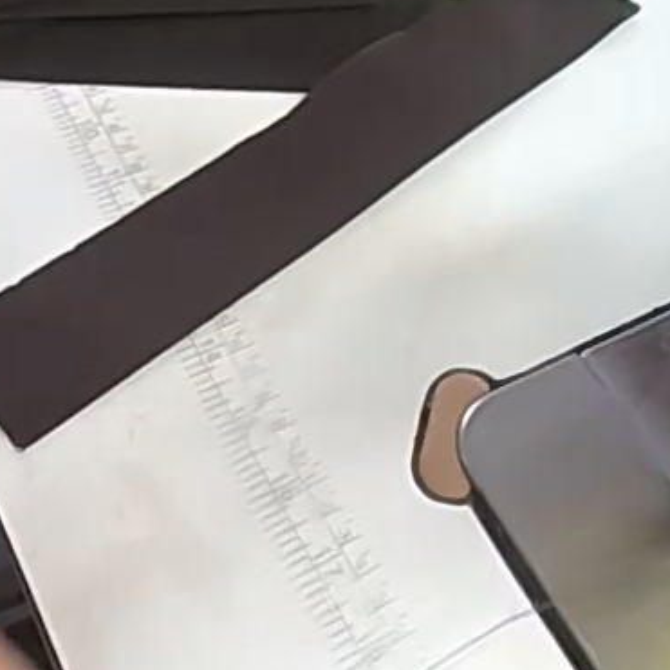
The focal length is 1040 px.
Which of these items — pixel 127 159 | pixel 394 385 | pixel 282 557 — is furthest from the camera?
pixel 127 159

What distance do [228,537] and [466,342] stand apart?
9.6 centimetres

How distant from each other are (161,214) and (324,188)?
0.056m

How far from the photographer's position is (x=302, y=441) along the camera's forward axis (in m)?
0.309

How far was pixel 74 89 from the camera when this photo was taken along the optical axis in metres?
0.374

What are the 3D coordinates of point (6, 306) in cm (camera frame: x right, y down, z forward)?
(-10.4, -0.9, 32.7)

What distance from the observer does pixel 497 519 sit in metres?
0.300

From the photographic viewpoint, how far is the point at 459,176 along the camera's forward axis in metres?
0.361

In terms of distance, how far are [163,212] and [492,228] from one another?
0.110 m

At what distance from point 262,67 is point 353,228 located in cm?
7.7

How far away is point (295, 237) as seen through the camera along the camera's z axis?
345 millimetres

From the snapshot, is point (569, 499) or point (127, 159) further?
point (127, 159)

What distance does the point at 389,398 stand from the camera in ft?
1.043

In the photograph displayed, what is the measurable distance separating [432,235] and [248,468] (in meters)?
0.102

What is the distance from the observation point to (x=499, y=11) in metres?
0.404

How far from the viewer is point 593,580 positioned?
292 mm

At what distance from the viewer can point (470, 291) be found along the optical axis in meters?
0.337

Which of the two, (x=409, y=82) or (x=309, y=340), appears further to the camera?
(x=409, y=82)

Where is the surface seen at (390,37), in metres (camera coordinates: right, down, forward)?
(0.021, -0.110, 0.384)

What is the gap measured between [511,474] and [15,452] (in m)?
0.145

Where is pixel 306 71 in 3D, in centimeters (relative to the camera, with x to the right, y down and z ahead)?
(-1.1, -9.6, 38.0)

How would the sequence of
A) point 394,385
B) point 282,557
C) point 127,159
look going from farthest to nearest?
point 127,159
point 394,385
point 282,557
